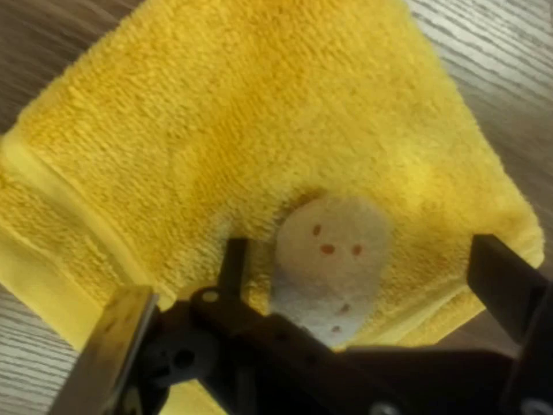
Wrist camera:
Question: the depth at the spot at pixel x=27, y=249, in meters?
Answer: The camera is 0.147 m from the spot at pixel x=27, y=249.

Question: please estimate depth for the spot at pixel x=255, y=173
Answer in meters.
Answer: It's roughly 0.151 m from the lens.

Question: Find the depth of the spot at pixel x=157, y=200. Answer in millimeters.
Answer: About 151 mm from the camera.

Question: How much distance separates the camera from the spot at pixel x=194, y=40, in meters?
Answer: 0.139 m from the camera.

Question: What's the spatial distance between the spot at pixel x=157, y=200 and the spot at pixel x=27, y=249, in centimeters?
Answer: I get 4.6 cm.

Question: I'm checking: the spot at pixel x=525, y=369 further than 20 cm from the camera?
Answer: no

